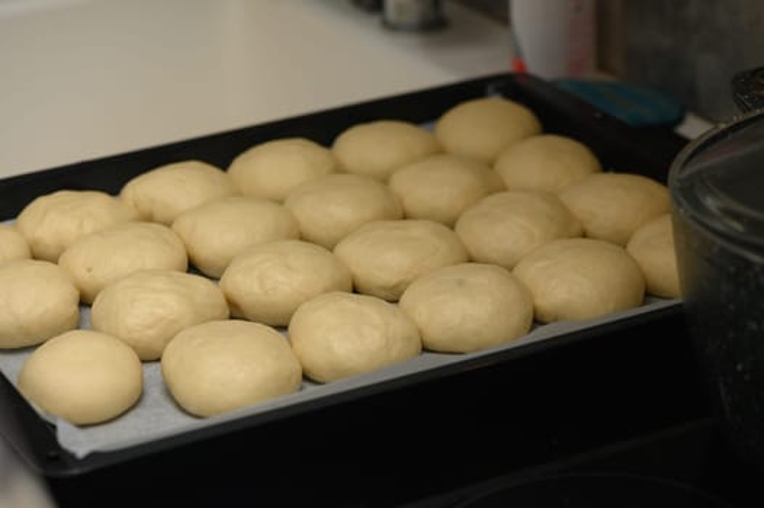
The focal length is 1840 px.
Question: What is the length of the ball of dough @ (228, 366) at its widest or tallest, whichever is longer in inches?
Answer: Around 2.9 in

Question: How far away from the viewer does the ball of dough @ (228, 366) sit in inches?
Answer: Around 38.5 in

